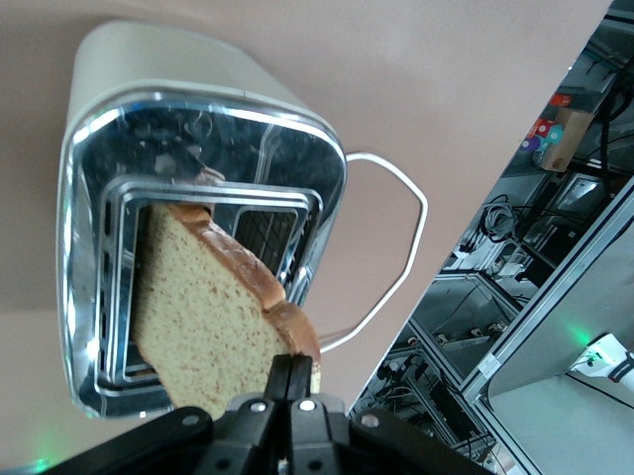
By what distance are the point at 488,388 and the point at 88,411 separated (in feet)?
4.365

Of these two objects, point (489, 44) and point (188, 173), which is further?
point (489, 44)

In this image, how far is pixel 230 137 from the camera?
0.183m

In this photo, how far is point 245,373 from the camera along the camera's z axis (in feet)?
0.572

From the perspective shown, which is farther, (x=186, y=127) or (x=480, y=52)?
(x=480, y=52)

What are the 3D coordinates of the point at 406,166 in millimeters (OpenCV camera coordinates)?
(114, -95, 501)

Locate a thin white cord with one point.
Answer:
[415, 243]

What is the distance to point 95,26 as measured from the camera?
0.923 feet

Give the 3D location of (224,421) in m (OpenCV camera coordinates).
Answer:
(-0.029, 0.055, 0.116)

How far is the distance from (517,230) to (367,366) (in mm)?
1567

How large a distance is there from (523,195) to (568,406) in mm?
944

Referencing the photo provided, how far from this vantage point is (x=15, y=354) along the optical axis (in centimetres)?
41.8

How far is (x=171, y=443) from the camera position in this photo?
0.099 metres

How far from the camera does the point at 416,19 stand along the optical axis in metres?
0.386

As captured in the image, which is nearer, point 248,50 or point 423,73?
point 248,50

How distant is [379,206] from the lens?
0.525 m

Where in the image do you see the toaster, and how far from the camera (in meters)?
(228, 139), 0.183 meters

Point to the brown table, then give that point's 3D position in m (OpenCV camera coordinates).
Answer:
[416, 89], at (0.111, -0.171, 0.437)

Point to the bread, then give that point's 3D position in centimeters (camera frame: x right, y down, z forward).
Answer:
[213, 328], at (-5.2, 4.3, 18.6)

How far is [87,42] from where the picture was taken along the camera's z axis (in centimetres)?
25.4

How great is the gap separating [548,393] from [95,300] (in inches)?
68.32
